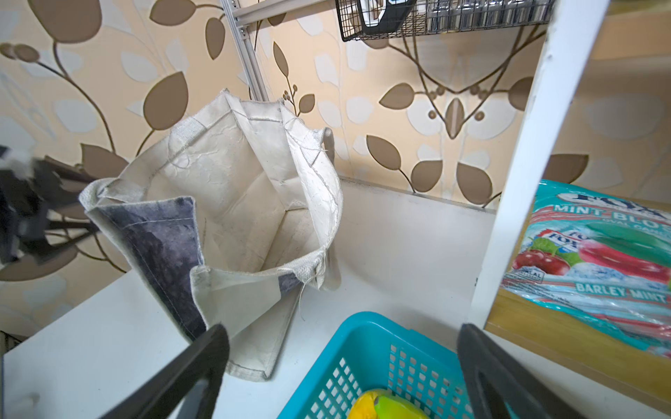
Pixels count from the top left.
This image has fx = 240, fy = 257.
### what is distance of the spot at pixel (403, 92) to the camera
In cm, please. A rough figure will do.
51 centimeters

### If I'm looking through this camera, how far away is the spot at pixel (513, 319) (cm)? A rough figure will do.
17 centimeters

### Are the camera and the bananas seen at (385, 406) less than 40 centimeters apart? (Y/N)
Y

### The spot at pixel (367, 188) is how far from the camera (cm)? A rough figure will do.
64 centimeters

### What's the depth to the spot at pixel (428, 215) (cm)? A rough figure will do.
52 centimeters

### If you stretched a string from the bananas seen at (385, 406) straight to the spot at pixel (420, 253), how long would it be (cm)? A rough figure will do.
26 centimeters

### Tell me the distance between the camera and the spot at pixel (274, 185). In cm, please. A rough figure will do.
47 centimeters

